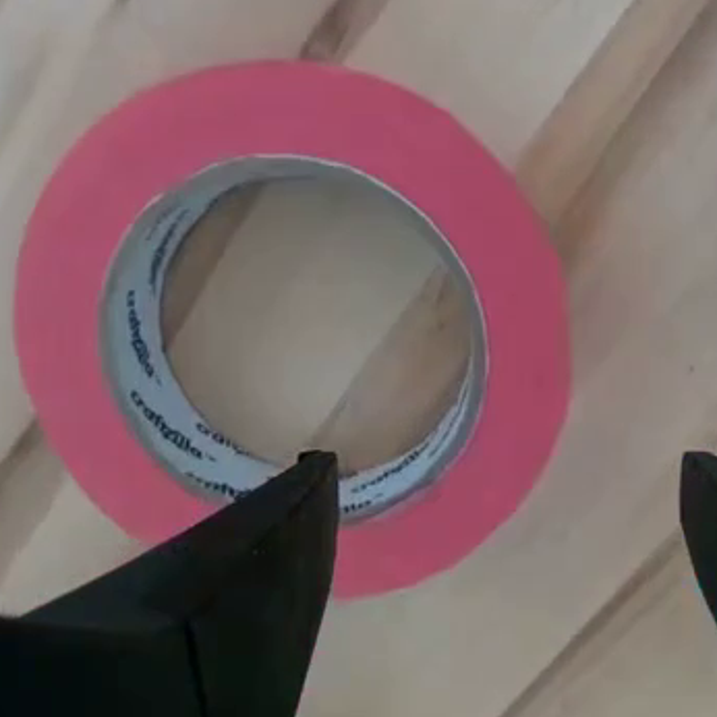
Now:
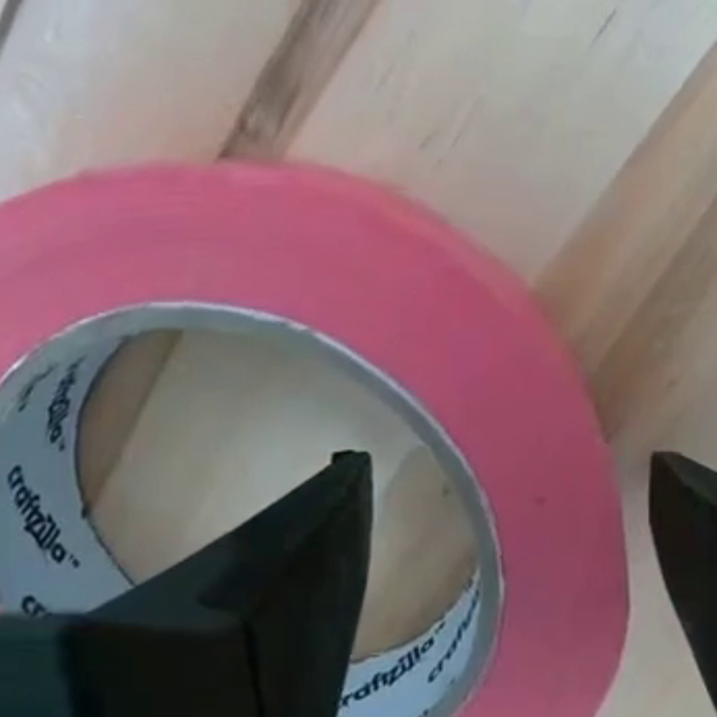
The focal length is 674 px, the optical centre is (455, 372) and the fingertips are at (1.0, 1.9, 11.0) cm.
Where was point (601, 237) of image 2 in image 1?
[556, 136]
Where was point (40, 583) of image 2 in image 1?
[140, 387]
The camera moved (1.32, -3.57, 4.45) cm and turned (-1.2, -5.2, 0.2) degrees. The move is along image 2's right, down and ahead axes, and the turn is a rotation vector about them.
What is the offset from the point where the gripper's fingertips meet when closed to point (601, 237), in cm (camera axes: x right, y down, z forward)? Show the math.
Match in image 1: (556, 136)
Lens distortion: small
Without the rotation = (556, 136) rotated by (1.2, 5.2, -0.2) degrees = (620, 115)
Shift in y = 115 − 237 = -122 px
Pixels from centre = 115 − 372 = -257 px
Depth = (focal length × move down − pixels from centre × move ahead) / shift = (674 × (-3.57) − (-257) × 4.45) / (-122) = (-2406.18 − (-1143.65)) / (-122) = -1262.53 / (-122) = 10.3 cm
Right of the camera = (x − centre x) × depth / focal length = (601 − 455) × 10.3 / 674 = 2.2 cm
Down from the camera = (y − centre y) × depth / focal length = (237 − 372) × 10.3 / 674 = -2.1 cm
From the fingertips = (right, down, depth) − fingertips = (2.2, -2.1, 10.3) − (1.0, 1.9, 11.0) = (1.2, -4.0, -0.7) cm
If I closed now, would that point be between the fingertips? no
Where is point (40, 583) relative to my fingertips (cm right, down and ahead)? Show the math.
Match in image 1: (140, 387)
Lens distortion: small
Without the rotation = (140, 387) rotated by (1.2, 5.2, -0.2) degrees = (212, 374)
Shift in y = 374 − 583 = -209 px
Pixels from centre = 374 − 372 = 2 px
Depth = (focal length × move down − pixels from centre × move ahead) / shift = (674 × (-3.57) − 2 × 4.45) / (-209) = (-2406.18 − 8.9) / (-209) = -2415.08 / (-209) = 11.6 cm
Right of the camera = (x − centre x) × depth / focal length = (40 − 455) × 11.6 / 674 = -7.1 cm
Down from the camera = (y − centre y) × depth / focal length = (583 − 372) × 11.6 / 674 = 3.6 cm
From the fingertips = (right, down, depth) − fingertips = (-7.1, 3.6, 11.6) − (1.0, 1.9, 11.0) = (-8.1, 1.7, 0.6) cm
If I closed now, would that point be between the fingertips? no
